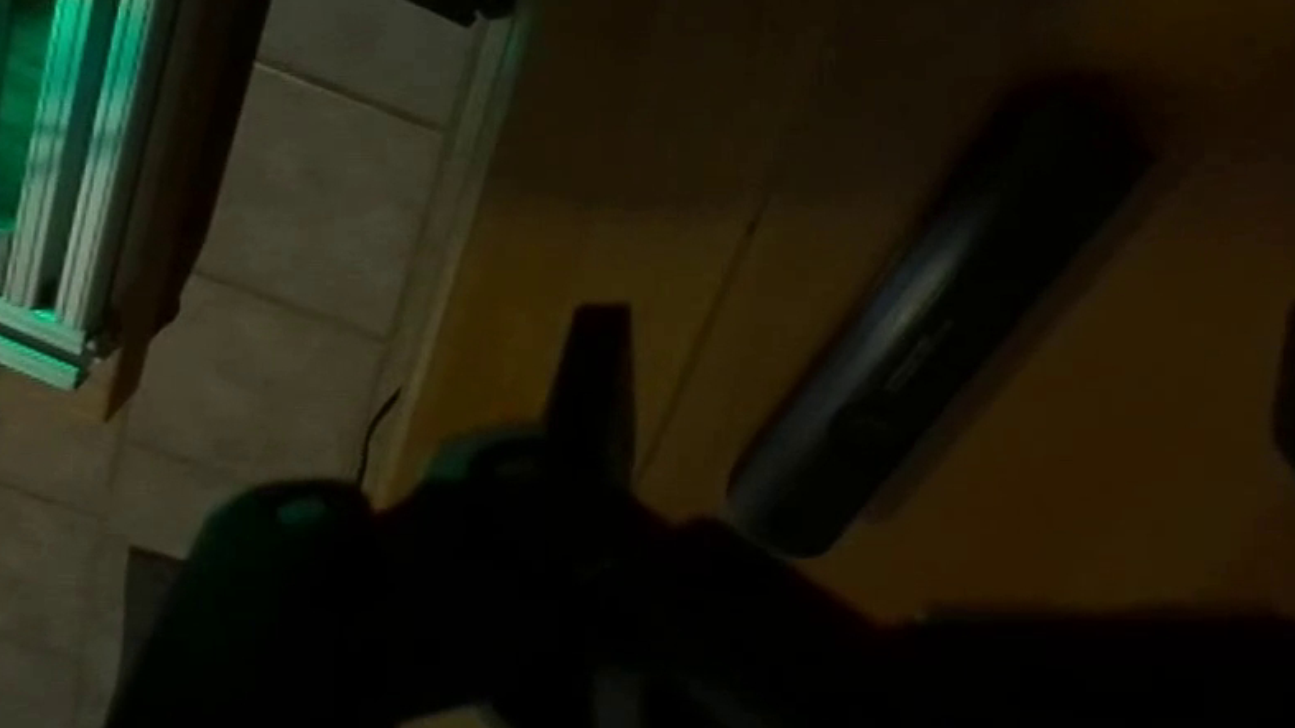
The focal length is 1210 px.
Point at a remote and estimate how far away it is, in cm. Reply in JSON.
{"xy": [903, 361], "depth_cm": 35.2}
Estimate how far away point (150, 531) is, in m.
1.837
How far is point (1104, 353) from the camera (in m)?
0.374
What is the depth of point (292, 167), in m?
1.499
